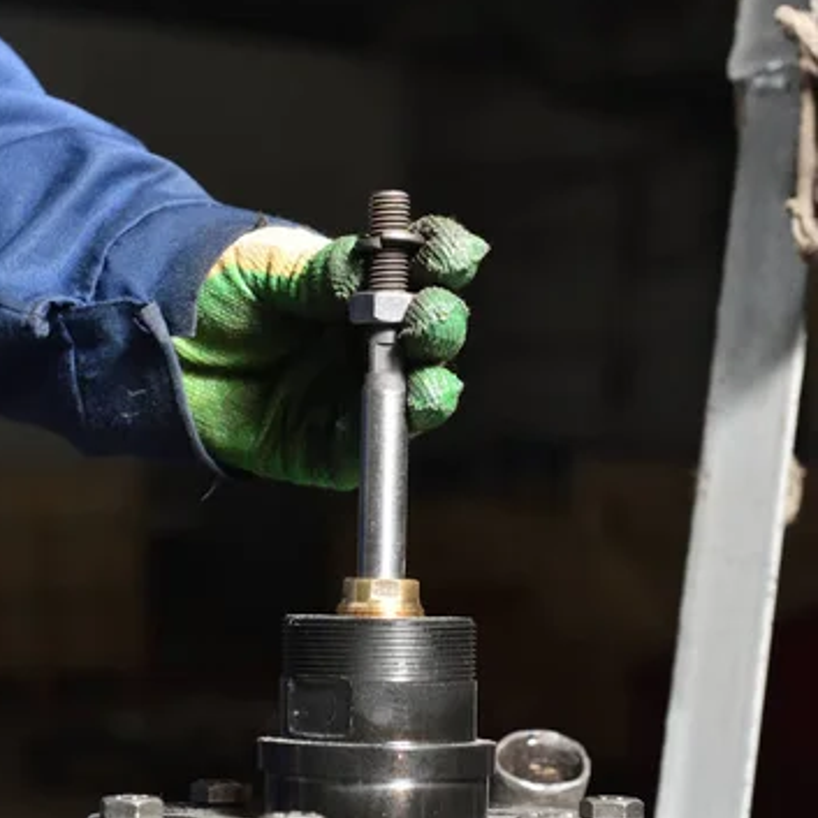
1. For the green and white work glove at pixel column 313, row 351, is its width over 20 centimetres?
no
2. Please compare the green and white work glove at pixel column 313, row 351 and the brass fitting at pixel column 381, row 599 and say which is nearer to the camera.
Looks like the brass fitting.
